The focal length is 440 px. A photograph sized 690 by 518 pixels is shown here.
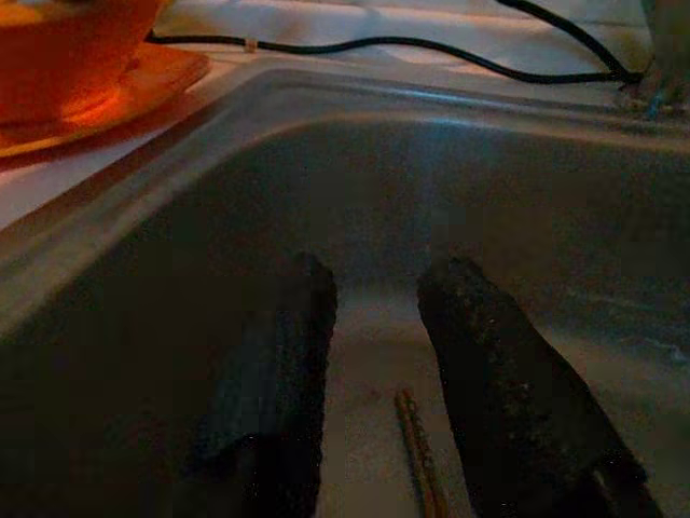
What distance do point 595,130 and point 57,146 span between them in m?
0.291

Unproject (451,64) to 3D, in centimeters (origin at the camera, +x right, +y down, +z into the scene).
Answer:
(8.0, -13.7, 31.3)

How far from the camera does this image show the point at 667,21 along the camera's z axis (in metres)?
0.219

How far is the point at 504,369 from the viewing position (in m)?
0.065

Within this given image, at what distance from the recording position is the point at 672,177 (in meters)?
0.242

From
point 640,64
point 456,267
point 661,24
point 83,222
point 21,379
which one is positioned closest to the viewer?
point 456,267

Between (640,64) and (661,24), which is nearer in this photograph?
(661,24)

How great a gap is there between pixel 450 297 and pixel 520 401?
0.025 meters

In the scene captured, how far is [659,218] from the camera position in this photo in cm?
25.4

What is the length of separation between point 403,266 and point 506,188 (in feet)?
0.286

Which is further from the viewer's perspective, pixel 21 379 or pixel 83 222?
pixel 83 222

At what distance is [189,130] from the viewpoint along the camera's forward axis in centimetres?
23.1

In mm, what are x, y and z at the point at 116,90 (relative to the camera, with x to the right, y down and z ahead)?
(-128, -93, 246)

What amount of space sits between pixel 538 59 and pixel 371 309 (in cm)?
21.0

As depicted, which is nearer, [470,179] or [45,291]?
[45,291]

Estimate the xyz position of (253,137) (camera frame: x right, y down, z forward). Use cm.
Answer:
(-4.8, -6.3, 23.6)

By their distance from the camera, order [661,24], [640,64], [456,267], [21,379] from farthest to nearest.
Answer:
[640,64]
[661,24]
[21,379]
[456,267]

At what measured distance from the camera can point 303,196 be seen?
0.263 metres

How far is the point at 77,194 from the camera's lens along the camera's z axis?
0.578 ft

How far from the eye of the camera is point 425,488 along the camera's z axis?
9.89 inches

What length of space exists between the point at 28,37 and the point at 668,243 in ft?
1.125

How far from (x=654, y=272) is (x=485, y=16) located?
0.205 metres

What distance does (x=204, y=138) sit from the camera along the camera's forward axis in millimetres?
226
